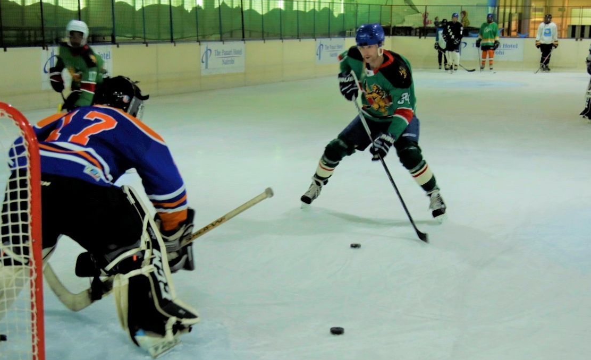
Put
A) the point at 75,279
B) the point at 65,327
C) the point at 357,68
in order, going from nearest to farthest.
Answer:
1. the point at 65,327
2. the point at 75,279
3. the point at 357,68

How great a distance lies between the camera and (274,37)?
1703 centimetres

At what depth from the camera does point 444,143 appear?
29.5 ft

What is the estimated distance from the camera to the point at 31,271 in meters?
2.65

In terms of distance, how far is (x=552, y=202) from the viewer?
6.15 meters

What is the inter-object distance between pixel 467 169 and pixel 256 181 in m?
1.94

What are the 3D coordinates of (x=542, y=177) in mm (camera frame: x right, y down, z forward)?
(2017, -22, 7129)

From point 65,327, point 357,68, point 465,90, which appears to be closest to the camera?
point 65,327

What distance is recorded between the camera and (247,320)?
142 inches

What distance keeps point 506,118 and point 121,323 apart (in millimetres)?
8802

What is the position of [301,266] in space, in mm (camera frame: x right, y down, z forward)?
(31, 450, 4454)

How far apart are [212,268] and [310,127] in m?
6.05

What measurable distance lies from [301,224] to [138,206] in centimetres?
229

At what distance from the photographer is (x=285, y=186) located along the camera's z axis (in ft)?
21.7

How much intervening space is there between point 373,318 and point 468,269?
965mm

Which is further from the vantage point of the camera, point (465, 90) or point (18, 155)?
point (465, 90)

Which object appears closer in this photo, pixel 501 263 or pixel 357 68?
pixel 501 263

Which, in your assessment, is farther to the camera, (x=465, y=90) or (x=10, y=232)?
(x=465, y=90)

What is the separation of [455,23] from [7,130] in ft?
48.4

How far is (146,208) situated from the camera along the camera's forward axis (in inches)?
130

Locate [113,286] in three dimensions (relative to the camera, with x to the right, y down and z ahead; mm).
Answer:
(-671, 395, 3153)

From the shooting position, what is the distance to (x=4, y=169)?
19.2 feet

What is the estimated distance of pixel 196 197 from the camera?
242 inches
